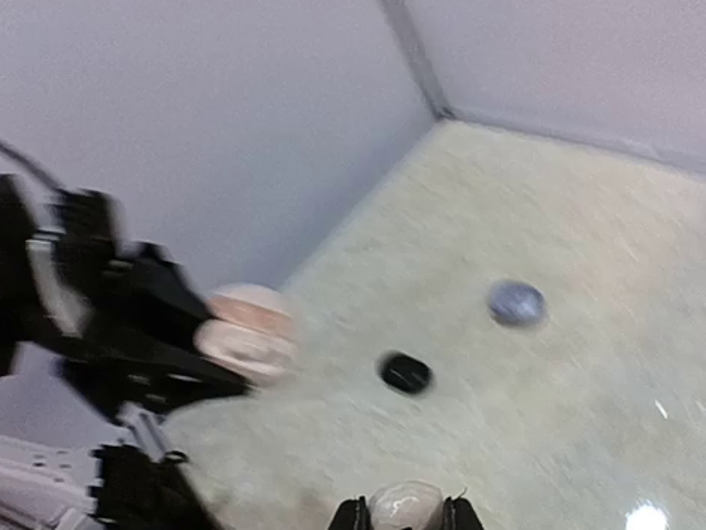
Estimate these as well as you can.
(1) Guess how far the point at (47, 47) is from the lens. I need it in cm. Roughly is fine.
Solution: ~50 cm
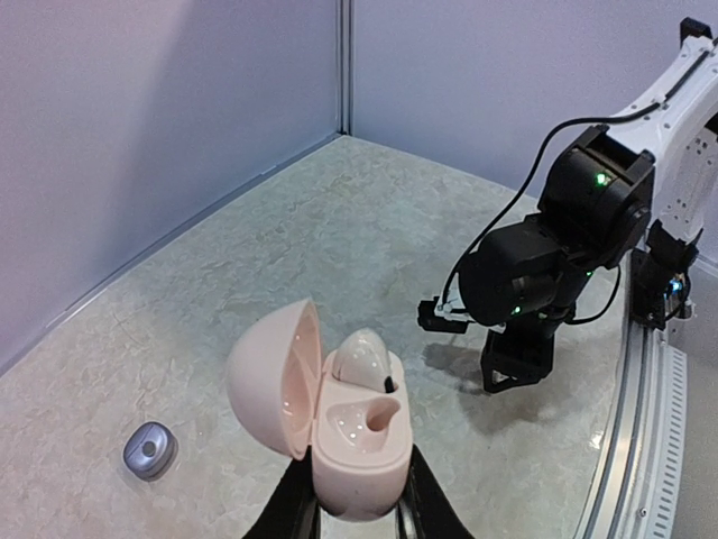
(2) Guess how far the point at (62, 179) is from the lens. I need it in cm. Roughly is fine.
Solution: ~42 cm
